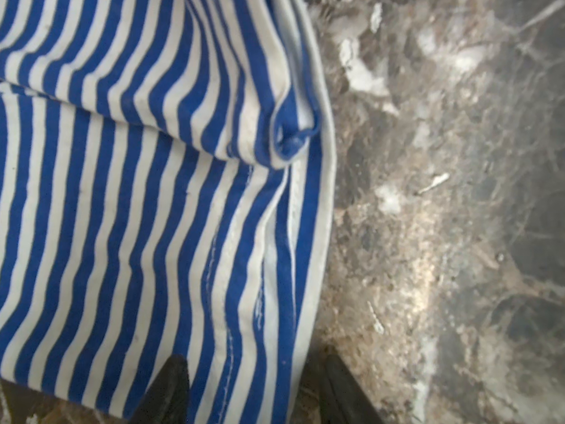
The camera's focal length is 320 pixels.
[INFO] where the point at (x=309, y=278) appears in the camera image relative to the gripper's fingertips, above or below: above
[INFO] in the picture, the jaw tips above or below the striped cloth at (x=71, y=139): below
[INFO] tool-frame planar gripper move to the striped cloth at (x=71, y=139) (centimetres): left: 6.1; up: 5.5
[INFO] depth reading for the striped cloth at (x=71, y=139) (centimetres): 10.6
